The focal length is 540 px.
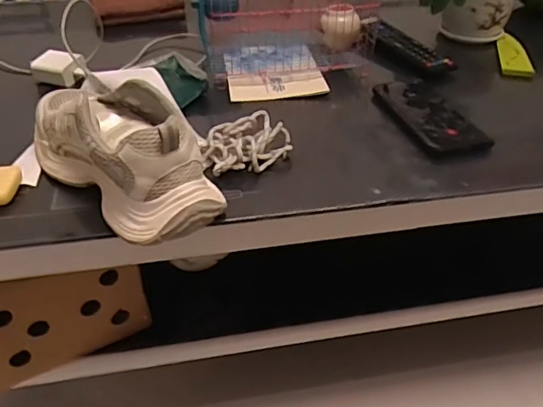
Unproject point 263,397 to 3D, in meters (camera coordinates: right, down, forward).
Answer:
(-0.016, 0.362, 1.007)

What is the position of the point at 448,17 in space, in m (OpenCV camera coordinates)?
(0.267, -0.282, 0.817)

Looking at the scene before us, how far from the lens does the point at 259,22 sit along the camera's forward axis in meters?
0.83

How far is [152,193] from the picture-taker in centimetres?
44.9

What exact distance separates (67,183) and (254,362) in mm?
598

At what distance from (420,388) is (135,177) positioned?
0.83 metres

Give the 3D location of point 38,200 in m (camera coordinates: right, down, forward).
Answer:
(-0.231, -0.003, 0.537)

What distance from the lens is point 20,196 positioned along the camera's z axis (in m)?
0.54

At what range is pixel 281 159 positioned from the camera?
588mm

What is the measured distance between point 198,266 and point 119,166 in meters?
0.33

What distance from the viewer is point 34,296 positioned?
23.68 inches

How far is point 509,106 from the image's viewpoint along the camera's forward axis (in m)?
0.80

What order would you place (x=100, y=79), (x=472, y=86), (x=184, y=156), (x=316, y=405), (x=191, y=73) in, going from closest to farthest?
1. (x=184, y=156)
2. (x=100, y=79)
3. (x=191, y=73)
4. (x=472, y=86)
5. (x=316, y=405)

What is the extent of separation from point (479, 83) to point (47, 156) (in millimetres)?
672

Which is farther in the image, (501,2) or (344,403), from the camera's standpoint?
(344,403)

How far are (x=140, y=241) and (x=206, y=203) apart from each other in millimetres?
66

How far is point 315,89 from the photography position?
709 millimetres

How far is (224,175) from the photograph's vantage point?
22.31 inches

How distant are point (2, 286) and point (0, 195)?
0.386 ft

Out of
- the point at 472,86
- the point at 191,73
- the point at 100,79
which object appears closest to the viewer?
the point at 100,79

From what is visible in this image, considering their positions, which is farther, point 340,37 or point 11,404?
point 11,404

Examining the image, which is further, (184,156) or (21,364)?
(21,364)

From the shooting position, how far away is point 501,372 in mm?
1071
